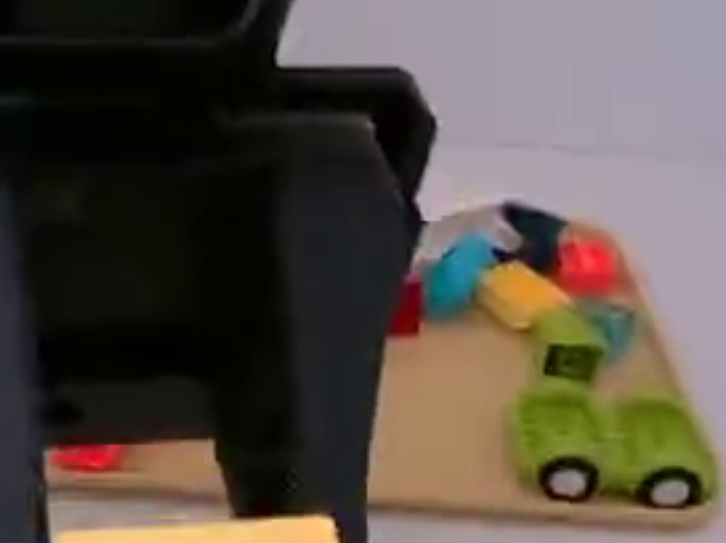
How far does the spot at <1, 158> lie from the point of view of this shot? Approximately 145 mm
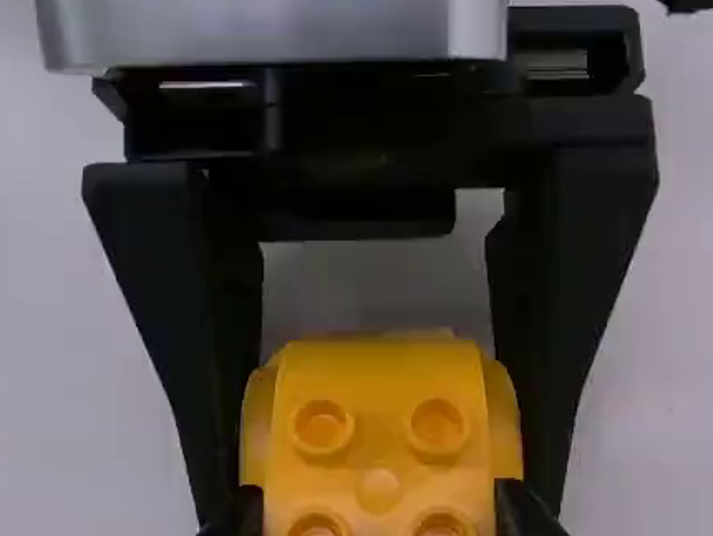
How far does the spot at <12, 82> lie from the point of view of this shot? Approximately 243 mm
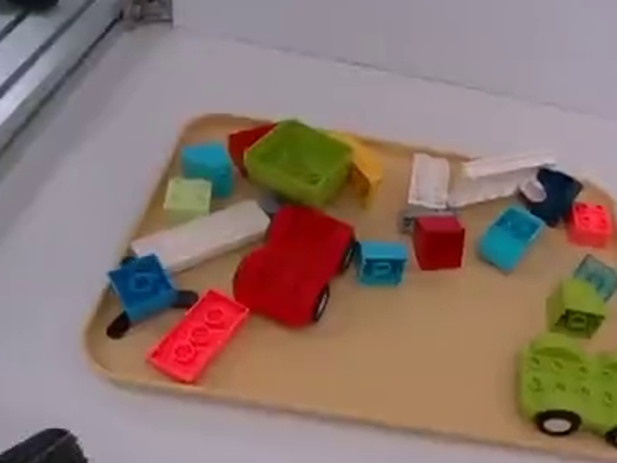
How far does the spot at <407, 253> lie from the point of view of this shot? Approximately 494 mm
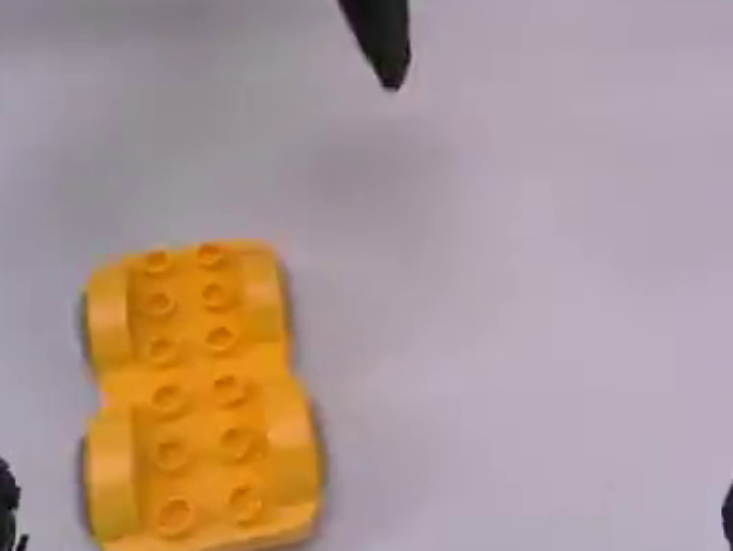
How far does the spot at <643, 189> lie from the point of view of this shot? Approximately 304 mm
